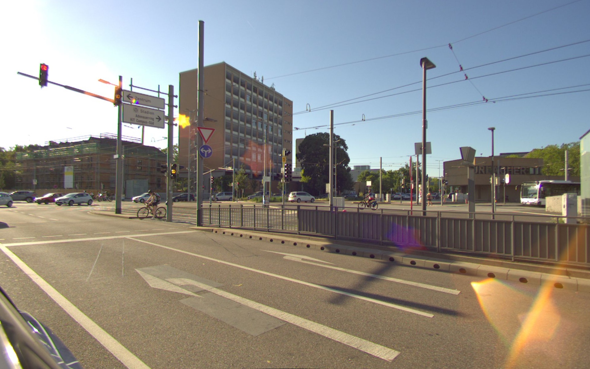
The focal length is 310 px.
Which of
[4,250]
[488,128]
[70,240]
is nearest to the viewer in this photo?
[4,250]

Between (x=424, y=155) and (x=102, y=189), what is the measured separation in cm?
6482

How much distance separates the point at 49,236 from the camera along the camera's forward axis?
9840mm

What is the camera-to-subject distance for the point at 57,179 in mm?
77985

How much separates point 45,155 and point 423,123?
9540cm

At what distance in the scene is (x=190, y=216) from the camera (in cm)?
2061

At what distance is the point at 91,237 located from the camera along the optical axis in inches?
388

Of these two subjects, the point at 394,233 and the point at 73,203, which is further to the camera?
the point at 73,203

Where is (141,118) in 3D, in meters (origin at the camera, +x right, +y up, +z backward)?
(-7.21, 3.07, -14.86)

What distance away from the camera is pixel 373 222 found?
8.24m

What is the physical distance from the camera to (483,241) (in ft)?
21.7

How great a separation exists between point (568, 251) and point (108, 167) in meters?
80.7

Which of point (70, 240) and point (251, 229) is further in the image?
point (251, 229)

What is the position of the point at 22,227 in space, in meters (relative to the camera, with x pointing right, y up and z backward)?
(-10.31, -1.66, -11.80)

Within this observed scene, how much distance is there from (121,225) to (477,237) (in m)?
13.4

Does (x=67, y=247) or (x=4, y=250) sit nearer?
(x=4, y=250)

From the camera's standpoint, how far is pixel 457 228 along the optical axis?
6915 mm

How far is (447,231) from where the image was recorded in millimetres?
7032

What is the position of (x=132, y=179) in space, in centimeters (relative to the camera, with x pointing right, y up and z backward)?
(-3880, 89, -7526)

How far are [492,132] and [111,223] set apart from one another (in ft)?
62.6

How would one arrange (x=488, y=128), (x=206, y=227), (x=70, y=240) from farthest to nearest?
(x=488, y=128)
(x=206, y=227)
(x=70, y=240)

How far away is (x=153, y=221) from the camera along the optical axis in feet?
51.8

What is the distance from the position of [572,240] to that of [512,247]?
0.94 m
